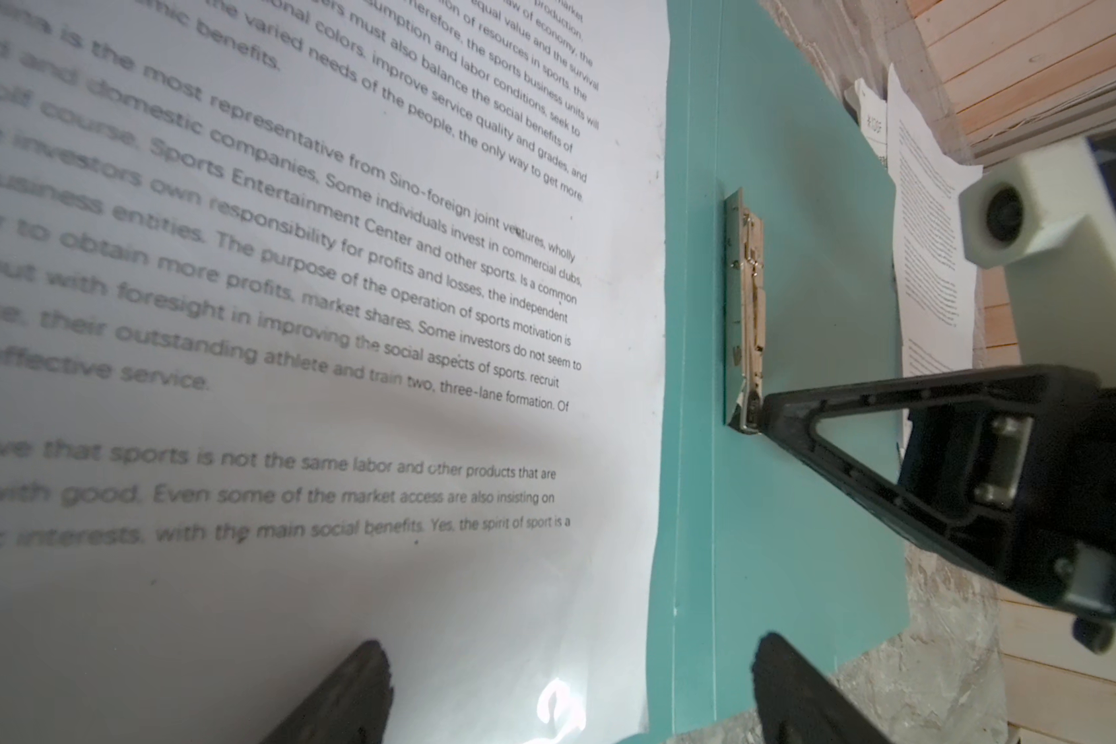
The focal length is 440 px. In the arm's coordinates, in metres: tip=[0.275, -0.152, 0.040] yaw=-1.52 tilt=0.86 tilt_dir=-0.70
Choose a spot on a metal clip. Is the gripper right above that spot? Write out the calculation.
Metal clip: pixel (743, 226)
Going straight down, the gripper lands at: (500, 629)
Offset right in the image ≈ 0.110 m
Offset up in the image ≈ 0.135 m
Image right, in the arm's axes = (cos(yaw), sin(yaw)) = (cos(-1.52), sin(-1.52)) = (0.051, -0.999)
Image up, in the arm's axes = (-sin(yaw), cos(yaw)) = (0.999, 0.051)
Move = offset right × image right + offset up × image up = 0.110 × (0.051, -0.999) + 0.135 × (0.999, 0.051) = (0.140, -0.103) m
New position = tip + move = (0.275, -0.152) + (0.140, -0.103) = (0.415, -0.255) m
Distance to move = √(0.140² + (-0.103)²) = 0.174 m
Lined up (within 0.02 m)? 0.174 ≥ 0.02, so no
